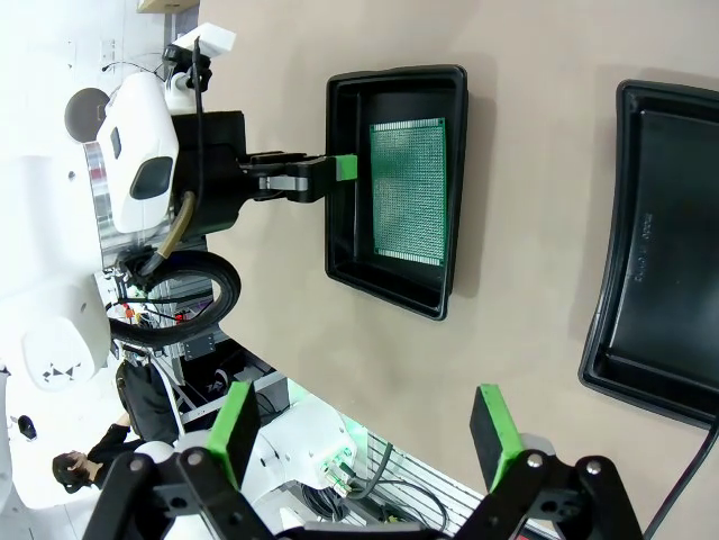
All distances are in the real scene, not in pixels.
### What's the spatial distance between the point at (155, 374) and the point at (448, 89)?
68.8 inches

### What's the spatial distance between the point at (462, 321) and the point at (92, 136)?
70.4 inches

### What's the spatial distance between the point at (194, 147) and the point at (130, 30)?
127.8 inches

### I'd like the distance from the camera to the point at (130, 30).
91.5 inches

